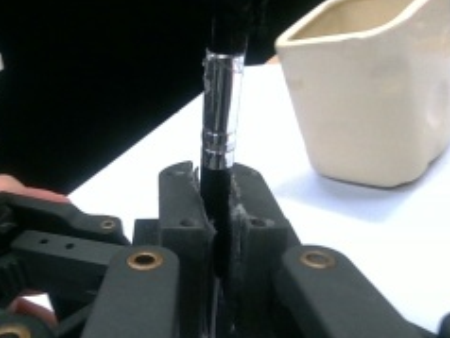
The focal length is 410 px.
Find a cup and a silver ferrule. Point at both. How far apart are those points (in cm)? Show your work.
Cup: pixel (365, 51), depth ≈ 21.6 cm
Silver ferrule: pixel (224, 74), depth ≈ 8.5 cm
Offset in the image plane ≈ 10.6 cm
Depth offset = 21.6 − 8.5 = 13.1 cm
Total distance = √(offset in the image plane² + depth offset²) = √(10.6² + 13.1²) = 16.9 cm
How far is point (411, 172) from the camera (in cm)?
25.8
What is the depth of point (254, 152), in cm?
38.4
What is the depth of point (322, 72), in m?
0.242
